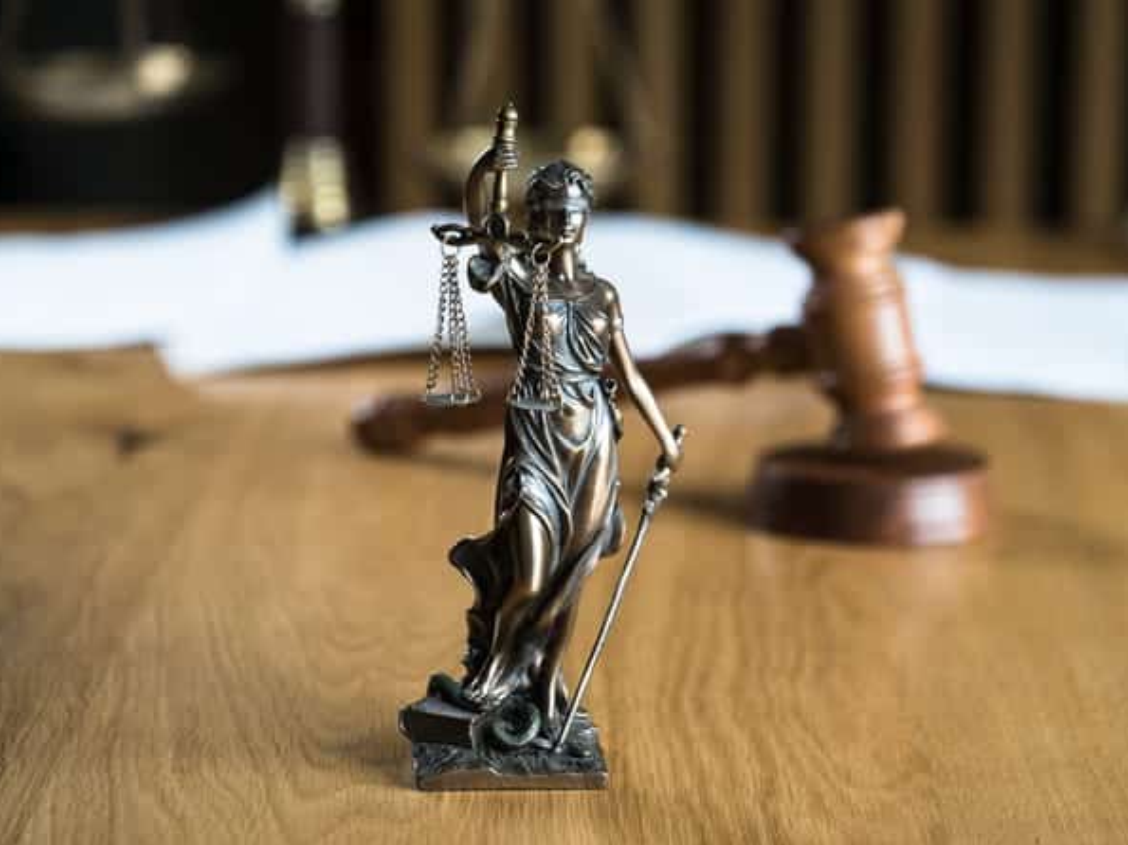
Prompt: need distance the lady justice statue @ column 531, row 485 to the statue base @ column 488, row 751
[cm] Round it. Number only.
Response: 7

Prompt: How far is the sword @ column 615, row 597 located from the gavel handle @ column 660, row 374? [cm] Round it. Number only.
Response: 40

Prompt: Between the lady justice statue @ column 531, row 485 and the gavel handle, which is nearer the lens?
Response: lady justice statue

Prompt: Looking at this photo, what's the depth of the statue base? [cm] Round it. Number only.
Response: 86

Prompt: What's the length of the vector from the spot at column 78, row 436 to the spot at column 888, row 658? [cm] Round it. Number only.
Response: 43

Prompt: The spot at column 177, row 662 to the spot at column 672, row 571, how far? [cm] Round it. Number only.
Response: 19

